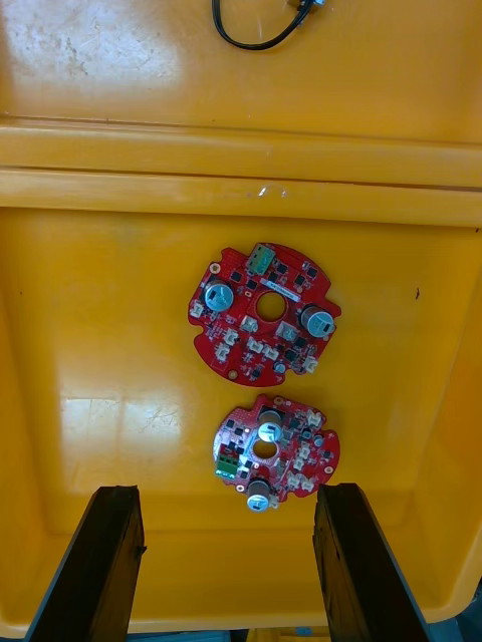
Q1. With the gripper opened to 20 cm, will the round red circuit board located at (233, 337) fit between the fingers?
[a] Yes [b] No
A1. a

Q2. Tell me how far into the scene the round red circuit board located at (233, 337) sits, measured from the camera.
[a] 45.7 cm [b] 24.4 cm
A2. b

